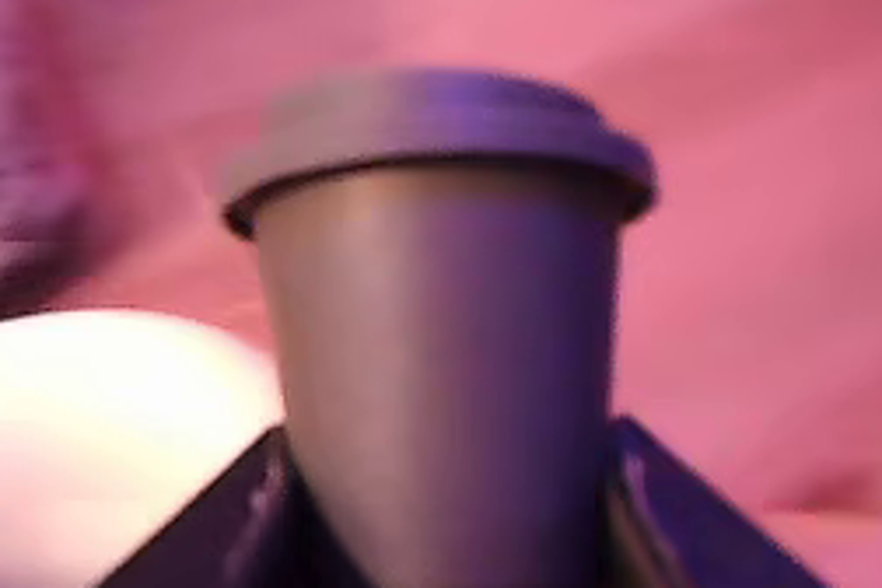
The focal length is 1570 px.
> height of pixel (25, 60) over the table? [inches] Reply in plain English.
Pixel (25, 60) is 2.3 inches above the table.
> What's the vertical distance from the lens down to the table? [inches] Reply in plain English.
The lens's height over the table is 8.6 inches.
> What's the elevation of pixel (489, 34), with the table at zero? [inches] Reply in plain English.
Measured up from the table, pixel (489, 34) is at 0.0 inches.
